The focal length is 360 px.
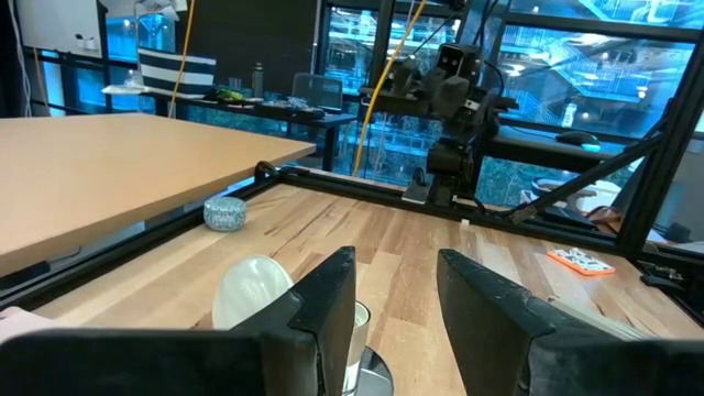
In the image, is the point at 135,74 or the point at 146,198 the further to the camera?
the point at 135,74

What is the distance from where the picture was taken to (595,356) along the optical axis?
42 millimetres

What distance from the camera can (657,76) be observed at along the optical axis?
2537mm

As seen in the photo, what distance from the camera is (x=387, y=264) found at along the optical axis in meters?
0.496

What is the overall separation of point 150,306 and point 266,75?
253.3 cm

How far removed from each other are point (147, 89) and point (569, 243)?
2503mm

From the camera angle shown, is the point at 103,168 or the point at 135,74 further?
the point at 135,74

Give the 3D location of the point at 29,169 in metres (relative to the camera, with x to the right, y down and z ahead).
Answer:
(-0.558, -0.055, 0.603)

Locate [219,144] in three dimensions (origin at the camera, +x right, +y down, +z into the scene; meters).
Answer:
(-0.360, -0.152, 0.945)

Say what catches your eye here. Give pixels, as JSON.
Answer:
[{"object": "bulb", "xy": [248, 292]}]

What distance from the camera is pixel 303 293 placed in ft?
0.243

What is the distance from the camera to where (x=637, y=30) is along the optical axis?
2484 mm

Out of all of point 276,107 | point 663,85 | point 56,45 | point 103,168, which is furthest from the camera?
point 56,45

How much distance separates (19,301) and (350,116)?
2207 millimetres

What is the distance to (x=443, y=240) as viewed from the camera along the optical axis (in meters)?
0.599

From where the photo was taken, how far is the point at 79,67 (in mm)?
3343

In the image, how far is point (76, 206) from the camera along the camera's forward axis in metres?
0.492

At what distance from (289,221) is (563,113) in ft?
9.206
